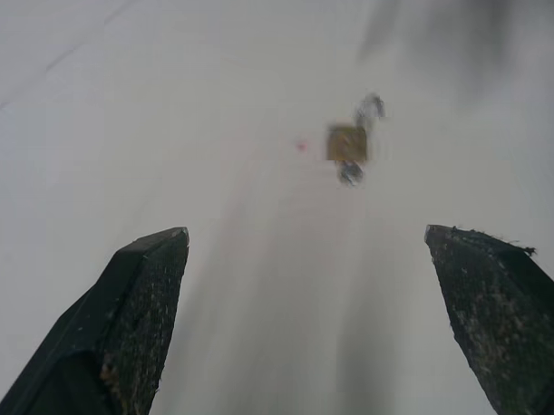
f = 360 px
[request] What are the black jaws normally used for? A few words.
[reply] Grasping and holding things
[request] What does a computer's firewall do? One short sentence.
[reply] It filters network traffic to block unwanted connections.
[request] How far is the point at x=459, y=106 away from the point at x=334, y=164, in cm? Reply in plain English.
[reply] Measured in 3D, the distance from the point at x=459, y=106 to the point at x=334, y=164 is 10.1 cm.
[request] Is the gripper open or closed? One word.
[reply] Open
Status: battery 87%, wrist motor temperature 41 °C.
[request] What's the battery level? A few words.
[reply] 87%
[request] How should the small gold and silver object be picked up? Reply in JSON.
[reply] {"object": "small gold and silver object", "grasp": "sides of the gold block", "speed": "slow"}
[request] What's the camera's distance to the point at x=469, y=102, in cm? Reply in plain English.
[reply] By my estimate, the point at x=469, y=102 is 24.1 cm from the camera.
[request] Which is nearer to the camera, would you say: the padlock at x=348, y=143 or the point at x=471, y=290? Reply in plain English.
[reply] Comparing the padlock at x=348, y=143 and the point at x=471, y=290, the smaller distance from the camera belongs to the point at x=471, y=290.
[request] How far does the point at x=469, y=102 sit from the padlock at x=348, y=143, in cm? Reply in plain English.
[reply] Straight-line distance, the padlock at x=348, y=143 to the point at x=469, y=102: 9.3 cm.
